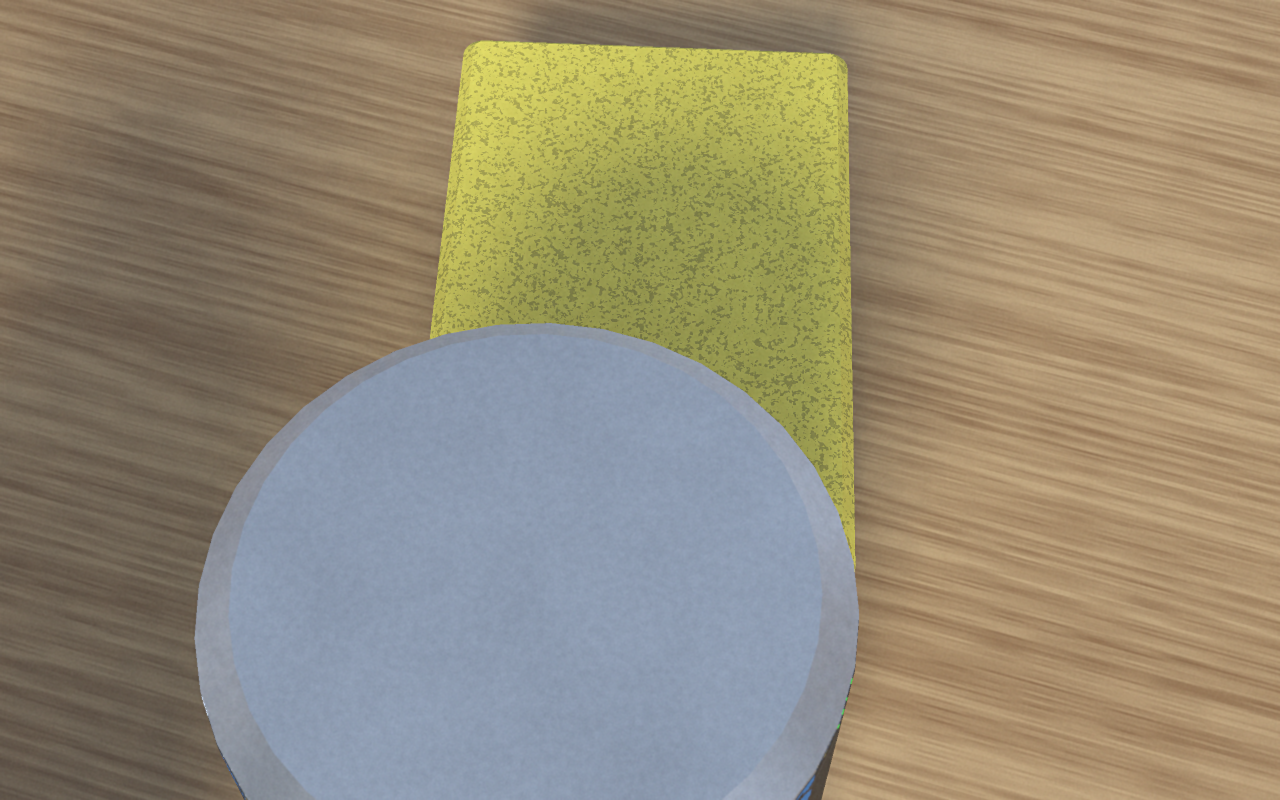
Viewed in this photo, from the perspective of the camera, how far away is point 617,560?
189mm

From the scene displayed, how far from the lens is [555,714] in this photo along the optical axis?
181 mm

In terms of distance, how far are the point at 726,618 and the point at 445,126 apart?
0.676ft

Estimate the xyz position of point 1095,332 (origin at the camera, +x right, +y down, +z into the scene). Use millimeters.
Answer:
(83, -12, 349)

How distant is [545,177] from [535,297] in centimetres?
2.4

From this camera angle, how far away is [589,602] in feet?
0.612

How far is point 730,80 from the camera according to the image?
330 millimetres

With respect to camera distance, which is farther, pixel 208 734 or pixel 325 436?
pixel 208 734

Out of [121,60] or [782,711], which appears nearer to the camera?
[782,711]

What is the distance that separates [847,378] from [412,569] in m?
0.127

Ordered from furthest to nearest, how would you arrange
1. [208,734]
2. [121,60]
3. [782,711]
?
[121,60], [208,734], [782,711]

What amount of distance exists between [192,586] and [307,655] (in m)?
0.145

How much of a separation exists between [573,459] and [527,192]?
0.130 m

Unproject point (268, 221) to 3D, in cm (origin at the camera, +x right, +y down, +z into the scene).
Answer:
(-7.0, -3.4, 36.0)

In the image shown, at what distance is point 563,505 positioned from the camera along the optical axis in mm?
192

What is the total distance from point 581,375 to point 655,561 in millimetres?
23

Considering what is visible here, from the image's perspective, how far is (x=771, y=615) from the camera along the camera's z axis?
0.610 feet

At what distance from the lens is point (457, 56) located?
382 millimetres

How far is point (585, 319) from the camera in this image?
0.305 metres

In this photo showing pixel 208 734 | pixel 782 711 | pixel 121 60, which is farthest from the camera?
pixel 121 60

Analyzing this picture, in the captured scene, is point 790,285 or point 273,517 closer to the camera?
point 273,517

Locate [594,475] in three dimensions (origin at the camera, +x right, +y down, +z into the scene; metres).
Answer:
(-0.005, 0.008, 0.194)

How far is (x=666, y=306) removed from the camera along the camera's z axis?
30.6cm
